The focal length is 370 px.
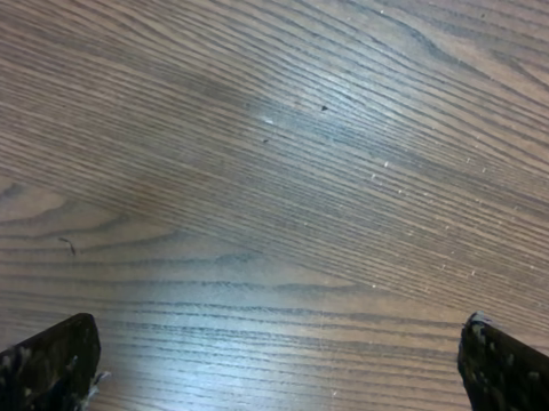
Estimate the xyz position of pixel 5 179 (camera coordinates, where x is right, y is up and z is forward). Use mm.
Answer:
(-154, 15, 215)

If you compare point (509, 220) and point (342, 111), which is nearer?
point (342, 111)

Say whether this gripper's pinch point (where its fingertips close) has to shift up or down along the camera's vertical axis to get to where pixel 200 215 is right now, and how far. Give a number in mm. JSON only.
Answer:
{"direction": "up", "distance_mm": 28}

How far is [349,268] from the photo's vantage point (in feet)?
0.79

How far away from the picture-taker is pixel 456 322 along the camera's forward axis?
0.831ft

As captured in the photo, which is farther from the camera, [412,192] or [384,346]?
[384,346]

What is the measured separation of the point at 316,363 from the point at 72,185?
7.55 inches

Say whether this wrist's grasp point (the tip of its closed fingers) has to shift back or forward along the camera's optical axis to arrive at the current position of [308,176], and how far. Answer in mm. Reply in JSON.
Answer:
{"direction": "forward", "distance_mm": 131}

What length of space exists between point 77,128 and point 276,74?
11.7 cm

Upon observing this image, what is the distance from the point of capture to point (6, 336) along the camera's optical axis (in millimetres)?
233

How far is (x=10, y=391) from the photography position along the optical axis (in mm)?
67

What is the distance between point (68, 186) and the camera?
8.58 inches

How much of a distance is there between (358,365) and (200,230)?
14.3 cm

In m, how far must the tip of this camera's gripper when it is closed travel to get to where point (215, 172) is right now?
0.14

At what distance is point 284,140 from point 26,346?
17.1cm

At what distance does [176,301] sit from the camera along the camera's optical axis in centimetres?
23.6

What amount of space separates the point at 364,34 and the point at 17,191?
0.22m

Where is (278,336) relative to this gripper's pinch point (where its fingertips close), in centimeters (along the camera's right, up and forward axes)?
(0.1, -5.3, 15.1)

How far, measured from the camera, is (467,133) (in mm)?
227

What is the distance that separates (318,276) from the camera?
24.0 centimetres

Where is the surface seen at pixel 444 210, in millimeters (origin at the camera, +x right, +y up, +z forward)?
(110, -3, 236)

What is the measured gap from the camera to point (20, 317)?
232 mm

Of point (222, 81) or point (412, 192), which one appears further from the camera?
point (412, 192)

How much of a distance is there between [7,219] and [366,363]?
9.64 inches

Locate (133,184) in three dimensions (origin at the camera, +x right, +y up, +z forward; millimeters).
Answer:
(-83, 12, 220)
